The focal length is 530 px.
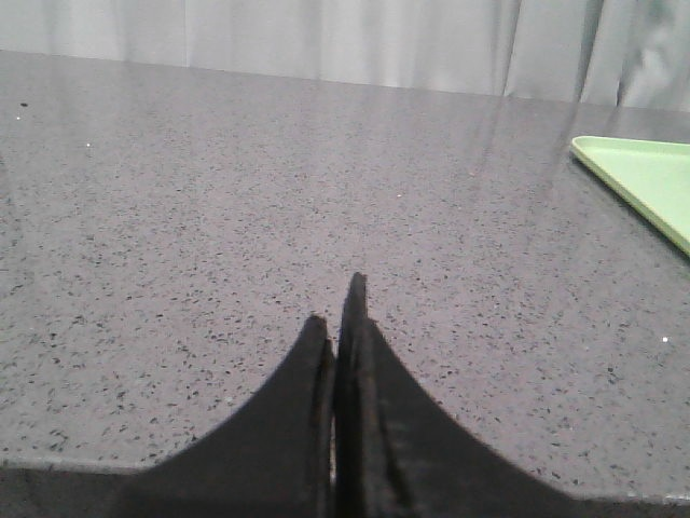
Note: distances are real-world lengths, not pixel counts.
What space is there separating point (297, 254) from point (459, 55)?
0.543m

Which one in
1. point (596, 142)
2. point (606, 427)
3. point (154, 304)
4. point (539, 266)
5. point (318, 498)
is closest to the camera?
point (318, 498)

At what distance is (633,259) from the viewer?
1.106 ft

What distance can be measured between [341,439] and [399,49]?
0.707 m

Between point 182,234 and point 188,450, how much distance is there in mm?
262

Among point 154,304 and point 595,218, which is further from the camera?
point 595,218

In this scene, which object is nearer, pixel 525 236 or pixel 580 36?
pixel 525 236

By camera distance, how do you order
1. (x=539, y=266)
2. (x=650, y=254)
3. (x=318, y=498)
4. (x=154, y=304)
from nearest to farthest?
(x=318, y=498), (x=154, y=304), (x=539, y=266), (x=650, y=254)

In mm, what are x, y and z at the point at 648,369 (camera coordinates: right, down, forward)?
(137, 61, 241)

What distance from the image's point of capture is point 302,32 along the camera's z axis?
2.389 feet

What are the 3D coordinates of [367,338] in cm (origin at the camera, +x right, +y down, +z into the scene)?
(0.4, 2.0, 10.4)

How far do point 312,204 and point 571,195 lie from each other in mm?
213

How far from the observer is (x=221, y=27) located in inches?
28.40

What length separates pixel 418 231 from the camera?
34.5cm

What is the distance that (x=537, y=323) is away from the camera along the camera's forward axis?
265mm

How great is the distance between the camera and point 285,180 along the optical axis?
40.4cm

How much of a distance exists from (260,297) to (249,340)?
3.4 centimetres

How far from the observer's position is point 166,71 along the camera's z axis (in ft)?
2.336

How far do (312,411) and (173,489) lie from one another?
27mm

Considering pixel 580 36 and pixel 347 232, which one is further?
pixel 580 36

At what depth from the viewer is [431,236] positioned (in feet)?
1.116

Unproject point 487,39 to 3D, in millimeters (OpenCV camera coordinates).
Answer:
(196, -269, 733)

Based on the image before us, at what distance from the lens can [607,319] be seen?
27.4cm
